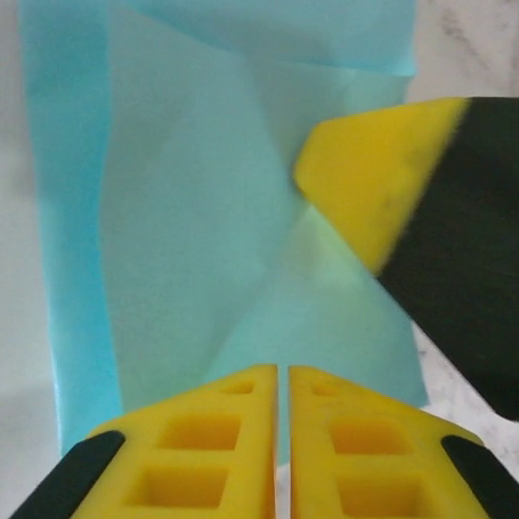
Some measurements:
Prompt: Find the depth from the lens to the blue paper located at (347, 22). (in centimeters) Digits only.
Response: 10.9

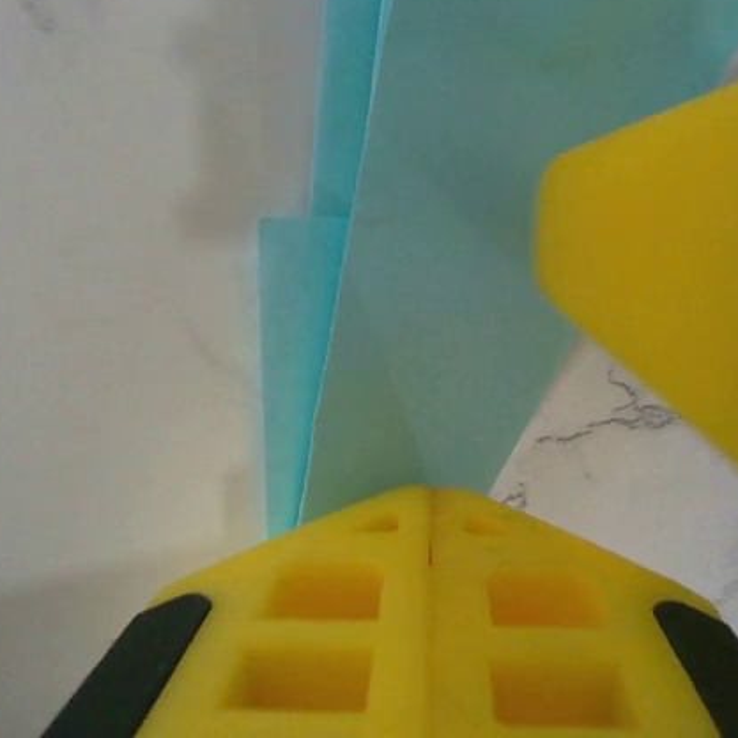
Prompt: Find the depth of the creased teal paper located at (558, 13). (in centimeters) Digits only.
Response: 9.3

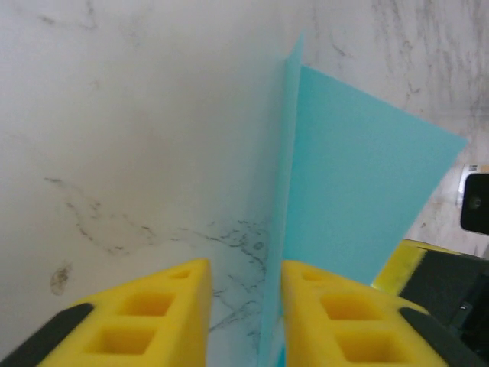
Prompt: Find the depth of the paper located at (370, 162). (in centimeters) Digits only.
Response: 12.9

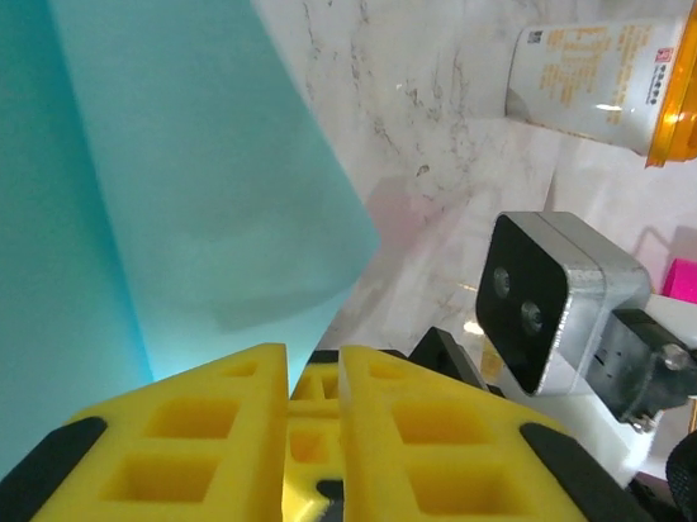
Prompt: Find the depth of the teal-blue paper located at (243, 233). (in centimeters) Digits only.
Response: 14.6

